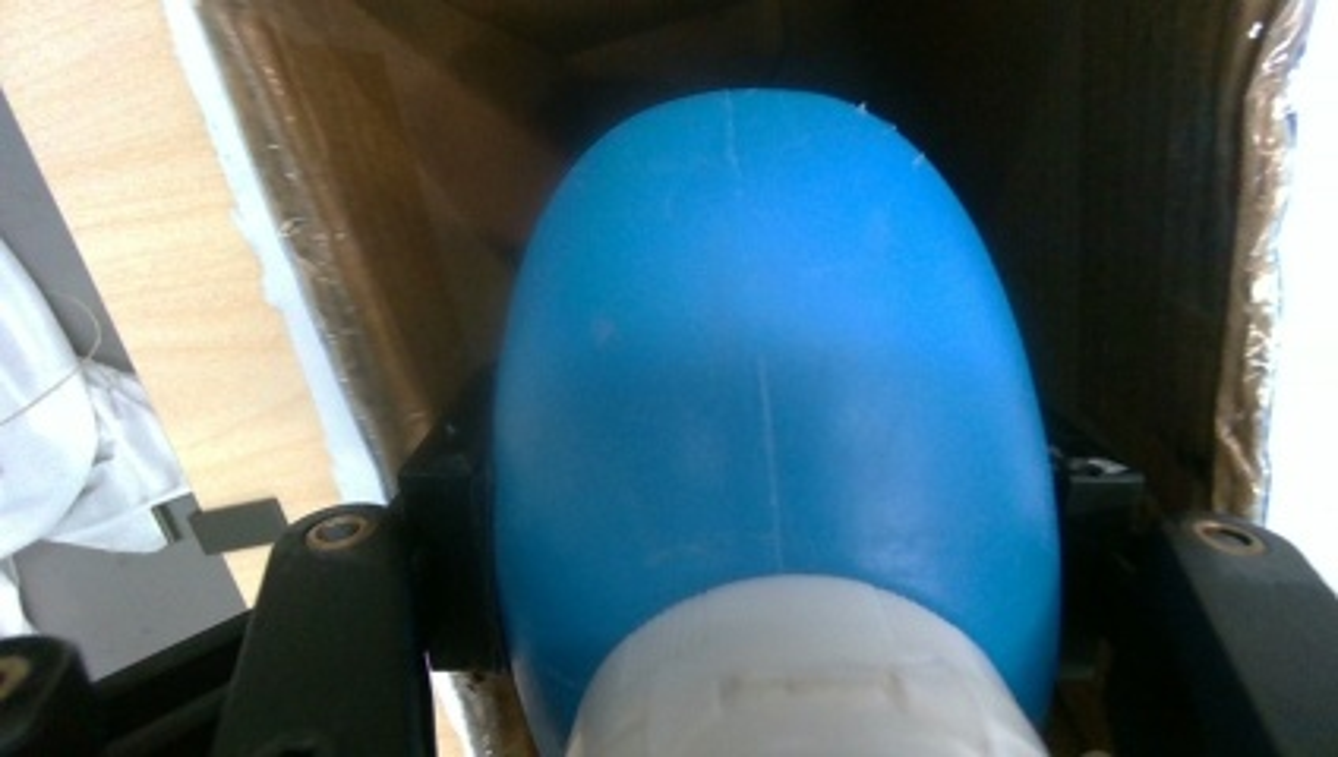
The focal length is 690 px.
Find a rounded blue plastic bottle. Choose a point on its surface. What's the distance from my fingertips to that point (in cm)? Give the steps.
Where the fingertips would meet: pixel (728, 424), depth ≈ 11.4 cm
Rounded blue plastic bottle: pixel (768, 417), depth ≈ 6.7 cm
Ahead = object depth - fingertip depth = 6.7 - 11.4 = -4.7 cm
Right of the fingertips ≈ 0.0 cm
Down from the fingertips ≈ -0.4 cm
Distance = √(ahead² + right² + down²) = √((-4.7)² + 0.0² + (-0.4)²) = 4.7 cm
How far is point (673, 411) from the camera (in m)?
0.07
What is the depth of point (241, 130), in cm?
6.9
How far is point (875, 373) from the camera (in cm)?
6.8
